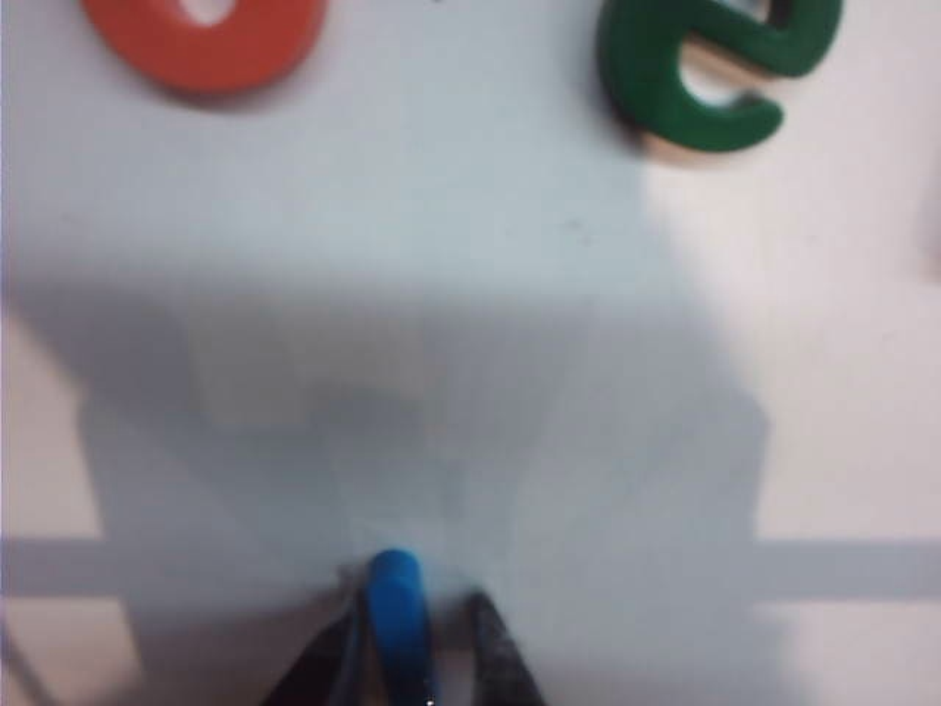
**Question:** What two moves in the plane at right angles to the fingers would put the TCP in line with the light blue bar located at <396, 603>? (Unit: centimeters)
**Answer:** left by 0.1 cm and up by 1.3 cm

